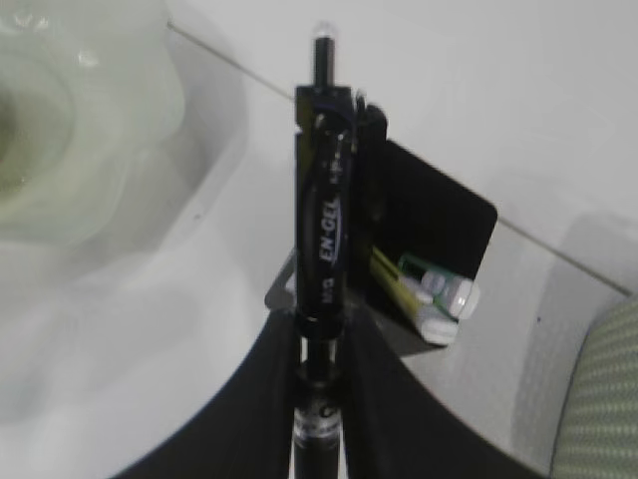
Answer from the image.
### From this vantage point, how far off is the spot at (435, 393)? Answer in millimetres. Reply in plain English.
The distance from the camera to the spot at (435, 393) is 297 millimetres.

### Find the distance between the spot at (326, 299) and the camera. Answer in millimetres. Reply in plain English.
From the lens, the spot at (326, 299) is about 102 millimetres away.

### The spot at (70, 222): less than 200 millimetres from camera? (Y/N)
N

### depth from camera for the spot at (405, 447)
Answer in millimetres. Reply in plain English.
Relative to the camera, the spot at (405, 447) sits at a depth of 65 millimetres.

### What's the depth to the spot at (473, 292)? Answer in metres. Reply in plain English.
Relative to the camera, the spot at (473, 292) sits at a depth of 0.191 metres.

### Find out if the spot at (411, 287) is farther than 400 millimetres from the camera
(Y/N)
N

